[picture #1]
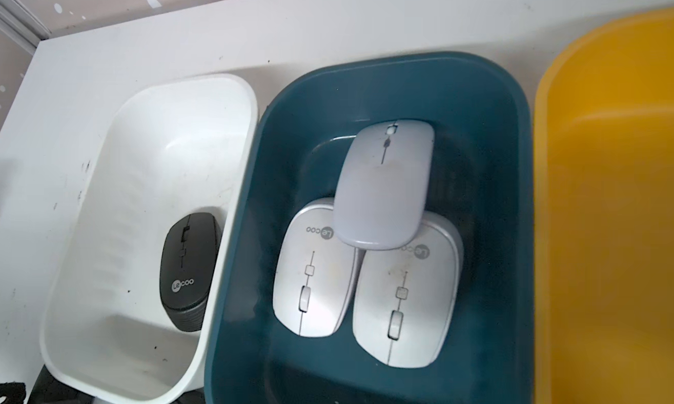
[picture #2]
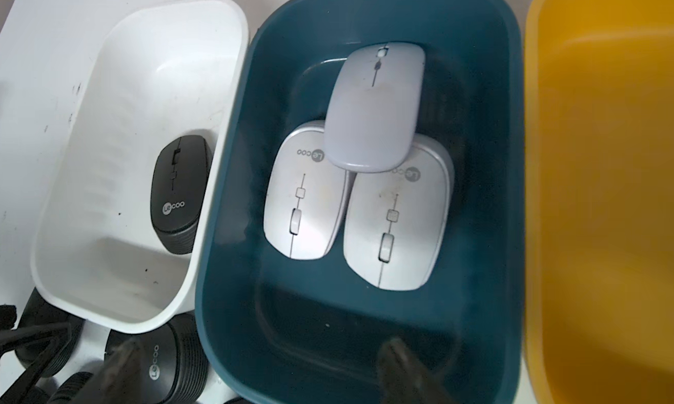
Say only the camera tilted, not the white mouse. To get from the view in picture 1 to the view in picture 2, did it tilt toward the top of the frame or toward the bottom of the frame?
toward the bottom of the frame
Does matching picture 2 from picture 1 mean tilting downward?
yes
